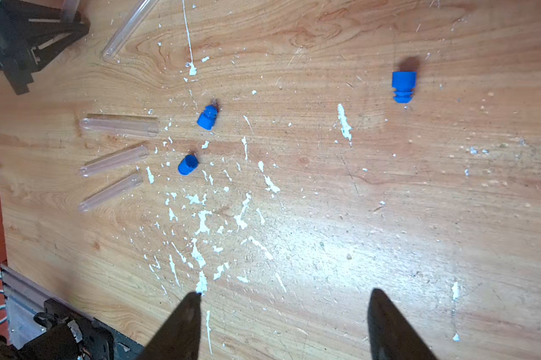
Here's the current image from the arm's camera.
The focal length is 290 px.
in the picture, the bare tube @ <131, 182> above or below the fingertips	above
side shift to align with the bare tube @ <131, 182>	20.4 cm to the left
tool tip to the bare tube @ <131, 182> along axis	25.3 cm
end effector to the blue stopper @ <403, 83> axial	13.7 cm
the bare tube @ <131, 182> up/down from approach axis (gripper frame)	12.7 cm down
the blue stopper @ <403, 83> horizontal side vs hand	right
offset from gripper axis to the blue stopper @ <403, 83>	8.0 cm to the right, then 3.1 cm up
